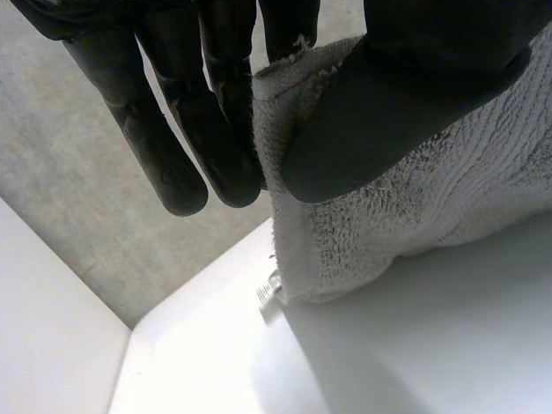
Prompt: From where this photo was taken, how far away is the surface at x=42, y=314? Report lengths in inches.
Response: 18.6

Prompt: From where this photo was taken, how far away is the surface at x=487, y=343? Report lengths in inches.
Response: 8.3

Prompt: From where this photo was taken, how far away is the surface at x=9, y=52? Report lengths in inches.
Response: 22.3

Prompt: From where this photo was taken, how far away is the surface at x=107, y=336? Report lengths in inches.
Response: 22.5

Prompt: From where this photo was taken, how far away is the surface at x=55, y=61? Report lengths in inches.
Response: 23.0

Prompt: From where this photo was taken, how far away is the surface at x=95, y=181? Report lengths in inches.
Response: 24.7

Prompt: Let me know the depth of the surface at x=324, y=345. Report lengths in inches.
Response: 11.6

